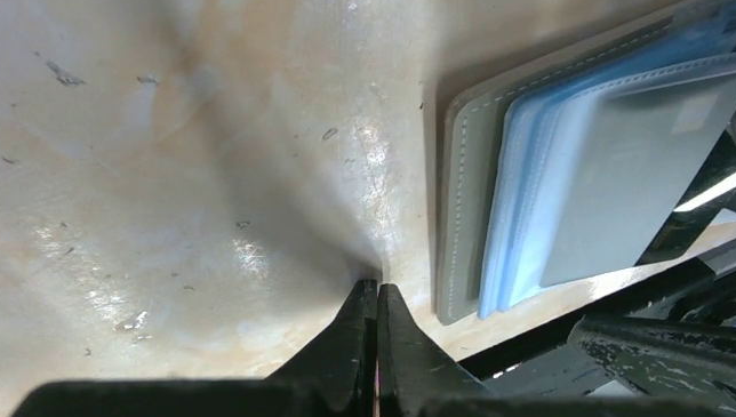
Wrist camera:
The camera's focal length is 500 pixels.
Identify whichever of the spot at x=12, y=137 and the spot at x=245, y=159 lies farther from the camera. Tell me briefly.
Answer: Probably the spot at x=245, y=159.
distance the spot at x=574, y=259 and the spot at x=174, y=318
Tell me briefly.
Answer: About 12.3 cm apart.
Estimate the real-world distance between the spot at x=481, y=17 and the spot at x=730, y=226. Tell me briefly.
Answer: Looks like 22.5 cm.
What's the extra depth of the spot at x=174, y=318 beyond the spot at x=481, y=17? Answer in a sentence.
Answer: My estimate is 2.7 cm.
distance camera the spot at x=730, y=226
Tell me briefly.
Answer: Maybe 24.5 cm.
